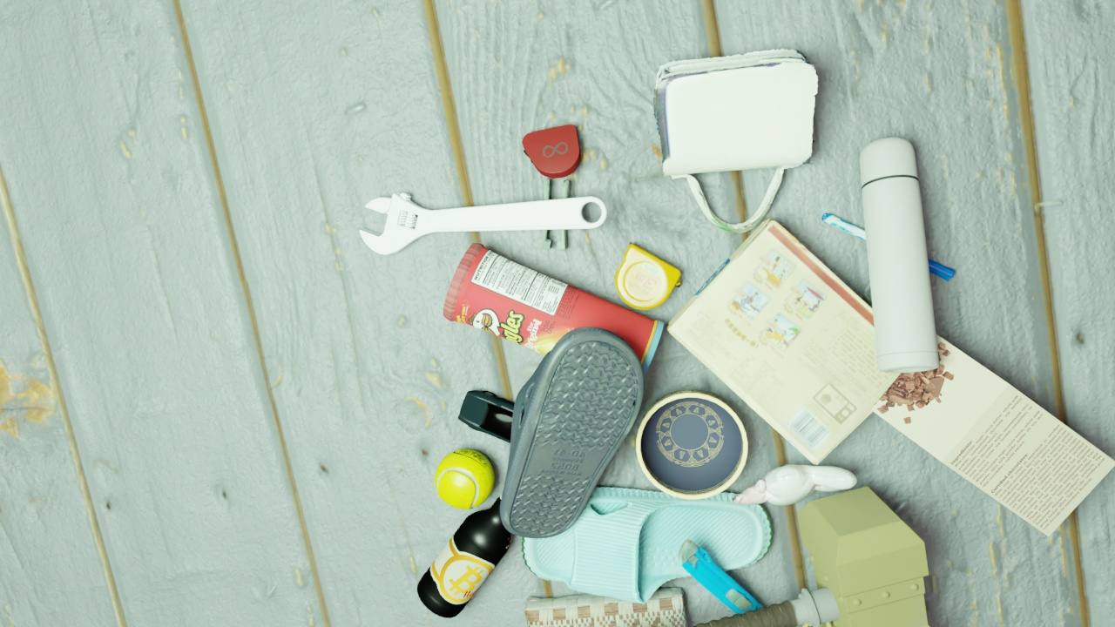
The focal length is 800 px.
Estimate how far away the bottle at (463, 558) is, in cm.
89.1
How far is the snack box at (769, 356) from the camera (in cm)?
81.6
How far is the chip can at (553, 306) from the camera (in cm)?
82.9
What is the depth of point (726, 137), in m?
0.762
